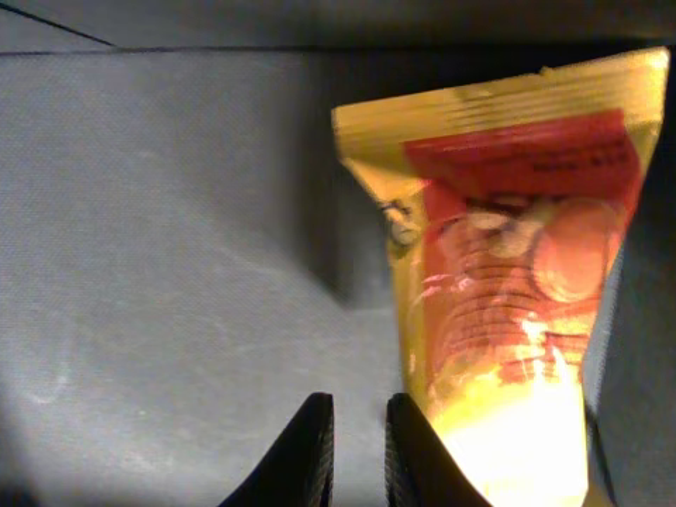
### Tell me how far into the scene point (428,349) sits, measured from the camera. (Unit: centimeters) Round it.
10 centimeters

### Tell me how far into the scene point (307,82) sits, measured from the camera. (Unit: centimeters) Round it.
10 centimeters

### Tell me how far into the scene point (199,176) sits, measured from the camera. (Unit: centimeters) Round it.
11 centimeters

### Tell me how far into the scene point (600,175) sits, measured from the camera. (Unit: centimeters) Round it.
9 centimeters

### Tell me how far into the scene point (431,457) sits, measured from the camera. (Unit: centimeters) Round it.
7 centimeters

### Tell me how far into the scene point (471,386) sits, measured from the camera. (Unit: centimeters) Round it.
9 centimeters

